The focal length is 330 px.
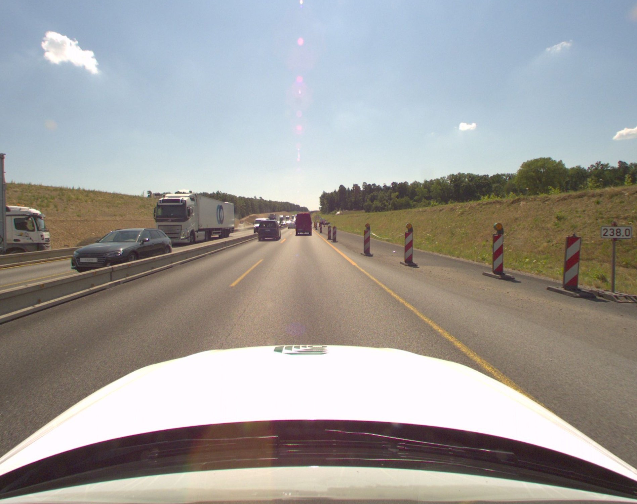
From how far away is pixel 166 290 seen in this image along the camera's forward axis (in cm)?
748

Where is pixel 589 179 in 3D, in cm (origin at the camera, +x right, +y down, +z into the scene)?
(1388, -373, 1758)

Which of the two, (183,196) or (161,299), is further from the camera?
(183,196)

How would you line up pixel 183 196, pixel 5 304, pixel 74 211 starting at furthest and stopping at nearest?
pixel 74 211, pixel 183 196, pixel 5 304

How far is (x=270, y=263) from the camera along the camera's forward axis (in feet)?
41.4

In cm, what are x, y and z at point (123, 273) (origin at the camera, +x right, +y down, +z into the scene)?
(-533, 59, 860)

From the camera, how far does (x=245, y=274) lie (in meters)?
9.88

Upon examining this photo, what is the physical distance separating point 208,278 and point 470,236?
58.6 feet

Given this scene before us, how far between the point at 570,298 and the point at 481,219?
57.4 ft

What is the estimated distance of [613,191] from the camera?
48.9ft

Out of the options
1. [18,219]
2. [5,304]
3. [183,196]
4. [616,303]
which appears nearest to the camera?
[5,304]

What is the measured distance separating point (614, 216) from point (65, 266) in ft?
71.9

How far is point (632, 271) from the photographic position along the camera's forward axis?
1060 centimetres

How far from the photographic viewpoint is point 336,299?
6.59 meters

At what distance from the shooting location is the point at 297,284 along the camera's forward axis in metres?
8.24

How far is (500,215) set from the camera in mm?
21242

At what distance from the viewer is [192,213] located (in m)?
24.0

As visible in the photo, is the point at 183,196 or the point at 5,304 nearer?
the point at 5,304

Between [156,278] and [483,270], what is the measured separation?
9.92 metres

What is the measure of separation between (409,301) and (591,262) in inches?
381

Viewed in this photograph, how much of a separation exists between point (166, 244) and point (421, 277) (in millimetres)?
9763

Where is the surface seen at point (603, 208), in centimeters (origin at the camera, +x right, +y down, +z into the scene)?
(1203, -189, 1464)

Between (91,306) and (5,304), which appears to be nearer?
(5,304)
